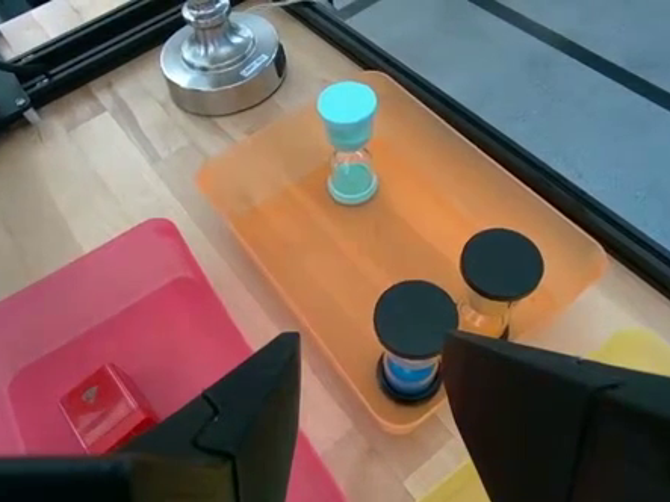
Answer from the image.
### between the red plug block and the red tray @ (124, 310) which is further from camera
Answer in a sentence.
I think the red tray.

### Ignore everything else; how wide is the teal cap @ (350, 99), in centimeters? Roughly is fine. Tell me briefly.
4cm wide.

